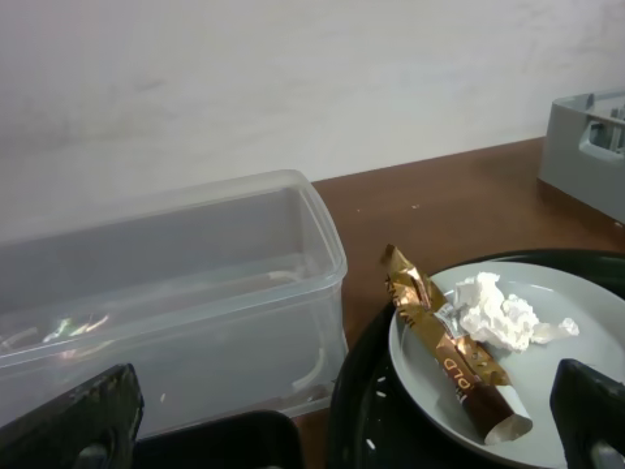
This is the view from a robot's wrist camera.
(1) If the plate seen at (619, 345) stays put, which way does the wrapper go to reach it, right or left?
Solution: right
(2) Which vertical direction in the image should the gripper move in to avoid contact with the wrapper?
Solution: up
